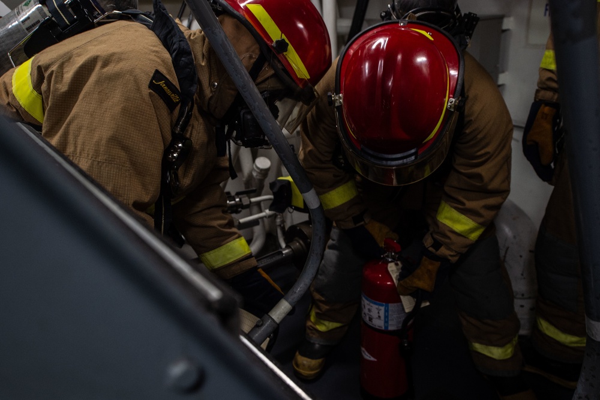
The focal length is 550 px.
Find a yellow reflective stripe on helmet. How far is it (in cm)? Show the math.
Position in the image: (447, 89)
Edges: (428, 32), (434, 134)
Apparent span = √((434 - 428)² + (134 - 32)²) = 102 px
Actual span ≈ 21.5 cm
Depth = focal length × actual span / apparent span = 550 × 21.5 / 102 = 115.9 cm
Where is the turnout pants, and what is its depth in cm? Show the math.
Position in the image: (464, 283)
Edges: (313, 284), (516, 317)
Apparent span = √((516 - 313)² + (317 - 284)²) = 206 px
Actual span ≈ 52.6 cm
Depth = focal length × actual span / apparent span = 550 × 52.6 / 206 = 140.4 cm
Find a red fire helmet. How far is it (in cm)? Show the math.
Position in the image: (398, 100)
Edges: (386, 184), (409, 21)
Apparent span = √((409 - 386)² + (184 - 21)²) = 165 px
Actual span ≈ 33.8 cm
Depth = focal length × actual span / apparent span = 550 × 33.8 / 165 = 112.7 cm
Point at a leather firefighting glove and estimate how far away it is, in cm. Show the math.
Position in the image: (542, 137)
Edges: (541, 178), (543, 101)
Apparent span = √((543 - 541)² + (178 - 101)²) = 77 px
Actual span ≈ 19.9 cm
Depth = focal length × actual span / apparent span = 550 × 19.9 / 77 = 142.1 cm
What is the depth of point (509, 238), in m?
1.534
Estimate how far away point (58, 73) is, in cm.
93.7
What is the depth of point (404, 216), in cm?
157.4
